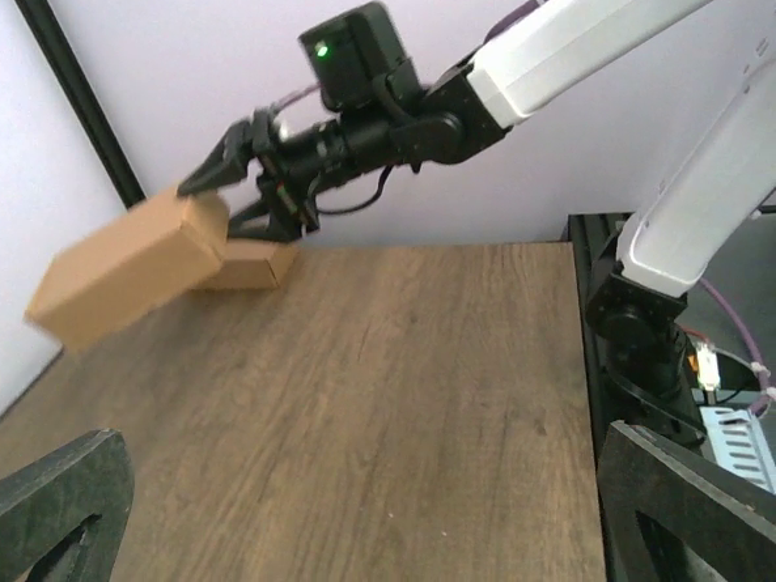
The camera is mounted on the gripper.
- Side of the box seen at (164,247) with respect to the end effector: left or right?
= left
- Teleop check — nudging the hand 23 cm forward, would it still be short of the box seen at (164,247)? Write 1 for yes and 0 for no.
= 1
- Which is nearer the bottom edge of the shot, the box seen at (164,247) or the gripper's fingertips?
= the gripper's fingertips
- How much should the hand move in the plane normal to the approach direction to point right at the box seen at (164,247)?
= left: 16.1 cm; down: 8.4 cm
